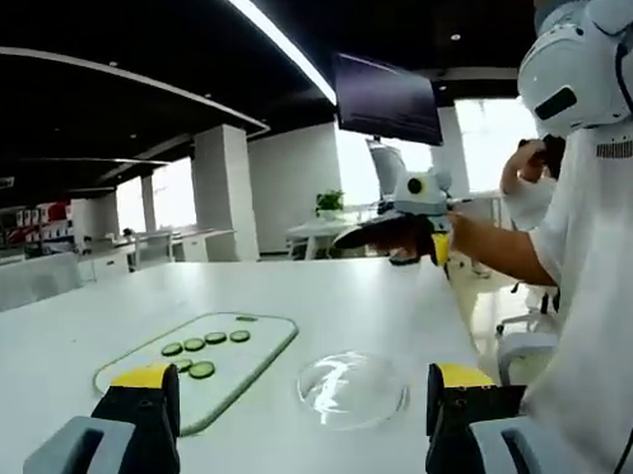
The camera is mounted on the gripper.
[request] Going by depth from the camera, is the cucumber slices at (195, 344) the nearer one relative to the spot at (429, 282)? Format: JSON
[reply] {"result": true}
[request] What depth would a depth sensor at the camera report for the cutting board at (255, 352)? Measure in millimetres. Format: JSON
[reply] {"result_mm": 321}
[request] The spot at (220, 35) is less than 5000 mm from camera, true? Format: JSON
[reply] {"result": true}
[request] Along the viewing direction, how far away is the spot at (451, 35)? Measure in millimetres. Format: JSON
[reply] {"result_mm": 2124}
